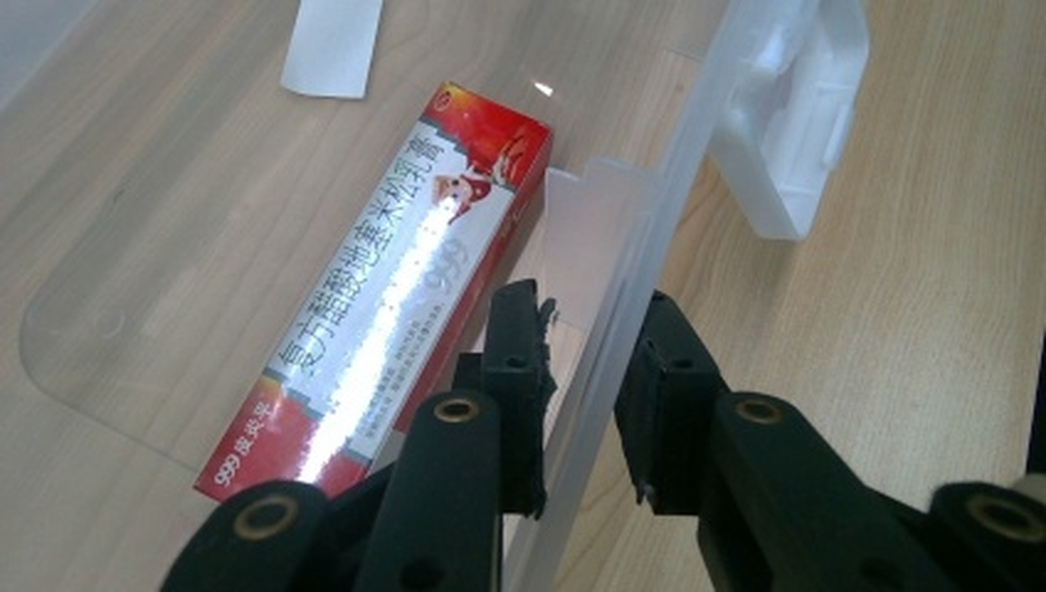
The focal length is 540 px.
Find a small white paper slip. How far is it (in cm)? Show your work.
Location: (334, 45)
Opposite edges: (291, 37), (371, 53)
Apparent size = sqrt((371 - 291)^2 + (53 - 37)^2) = 82 px
Physical size: about 3.4 cm
Distance from the camera = focal length * physical size / apparent size = 540 * 3.4 / 82 = 22.4 cm
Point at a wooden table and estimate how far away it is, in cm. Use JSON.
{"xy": [938, 275], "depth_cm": 18.8}
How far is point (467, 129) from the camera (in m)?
0.176
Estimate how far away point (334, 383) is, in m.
0.153
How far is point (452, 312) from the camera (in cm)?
16.0
